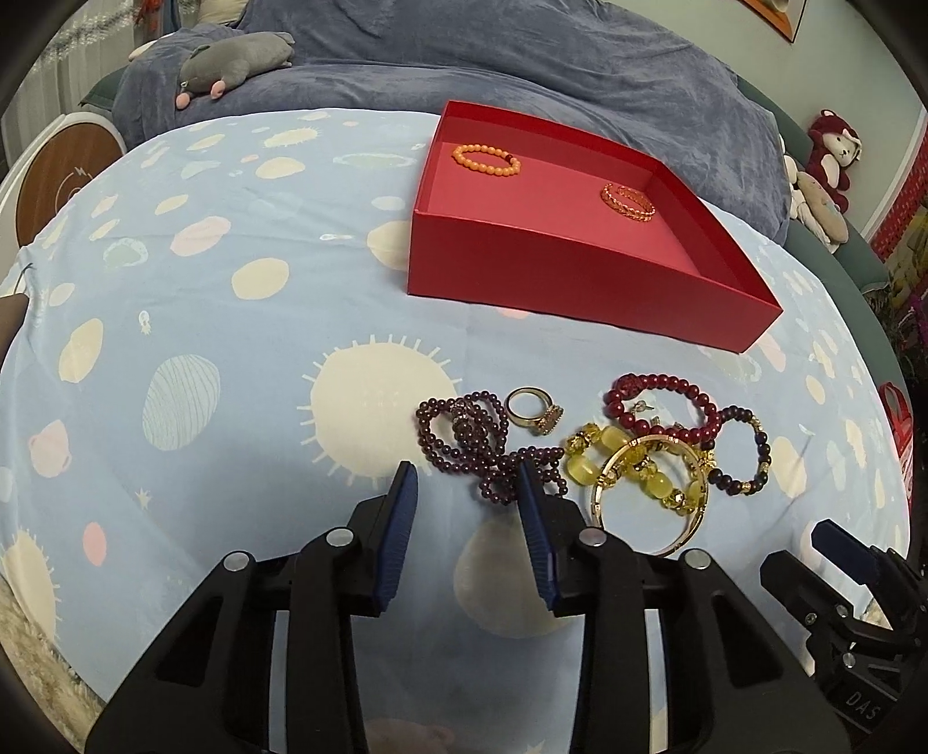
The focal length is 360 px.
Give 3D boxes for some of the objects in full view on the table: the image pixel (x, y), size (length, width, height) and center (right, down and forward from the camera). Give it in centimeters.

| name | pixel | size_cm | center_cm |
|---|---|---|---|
| red beaded bracelet | [627, 386] | [7.4, 4.4, 1.6] | [10.3, 1.6, 15.7] |

